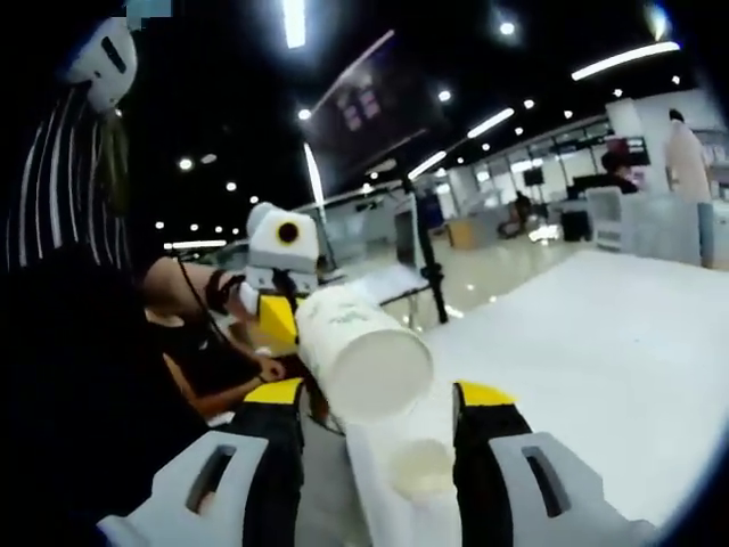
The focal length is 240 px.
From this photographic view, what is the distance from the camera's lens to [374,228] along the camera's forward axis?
675.9 cm

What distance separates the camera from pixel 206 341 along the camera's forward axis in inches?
31.29

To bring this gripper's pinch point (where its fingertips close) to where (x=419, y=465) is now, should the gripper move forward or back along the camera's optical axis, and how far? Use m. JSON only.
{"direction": "forward", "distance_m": 0.147}

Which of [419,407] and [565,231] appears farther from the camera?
[565,231]

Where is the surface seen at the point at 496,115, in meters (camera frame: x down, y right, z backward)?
(-2.921, 2.161, -3.247)

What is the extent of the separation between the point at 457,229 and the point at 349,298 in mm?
5586

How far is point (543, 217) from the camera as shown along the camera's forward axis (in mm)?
4568

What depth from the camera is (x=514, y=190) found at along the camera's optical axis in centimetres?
509.6

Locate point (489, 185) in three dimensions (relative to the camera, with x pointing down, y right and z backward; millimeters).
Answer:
(-2353, 2876, -5368)

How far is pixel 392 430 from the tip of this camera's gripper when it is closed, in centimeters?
32.2

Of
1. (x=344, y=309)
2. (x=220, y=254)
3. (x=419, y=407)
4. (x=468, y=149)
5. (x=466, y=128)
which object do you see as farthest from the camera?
(x=220, y=254)

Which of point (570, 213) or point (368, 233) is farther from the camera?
point (368, 233)

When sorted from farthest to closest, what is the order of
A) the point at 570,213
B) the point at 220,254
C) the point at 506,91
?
the point at 220,254 > the point at 570,213 > the point at 506,91

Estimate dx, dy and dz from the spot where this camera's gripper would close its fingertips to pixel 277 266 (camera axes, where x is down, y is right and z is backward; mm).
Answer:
(-68, -118, -121)

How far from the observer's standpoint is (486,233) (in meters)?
5.013

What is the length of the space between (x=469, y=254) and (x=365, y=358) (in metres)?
5.280

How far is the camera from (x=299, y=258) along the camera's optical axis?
0.838 feet

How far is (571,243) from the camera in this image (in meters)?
3.390

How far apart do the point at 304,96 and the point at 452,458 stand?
3.458 metres

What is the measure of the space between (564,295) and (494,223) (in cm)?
510.2

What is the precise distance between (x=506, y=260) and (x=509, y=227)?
171.2 cm

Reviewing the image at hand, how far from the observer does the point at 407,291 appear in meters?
0.652

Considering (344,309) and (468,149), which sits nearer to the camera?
(344,309)

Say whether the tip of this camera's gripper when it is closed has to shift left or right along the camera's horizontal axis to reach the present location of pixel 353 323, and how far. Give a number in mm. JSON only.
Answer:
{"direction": "left", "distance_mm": 22}

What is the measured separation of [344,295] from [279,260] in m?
0.133

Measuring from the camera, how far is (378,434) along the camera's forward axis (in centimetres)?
36.3

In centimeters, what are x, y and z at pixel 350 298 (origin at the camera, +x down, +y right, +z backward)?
(1.2, -1.5, -14.5)
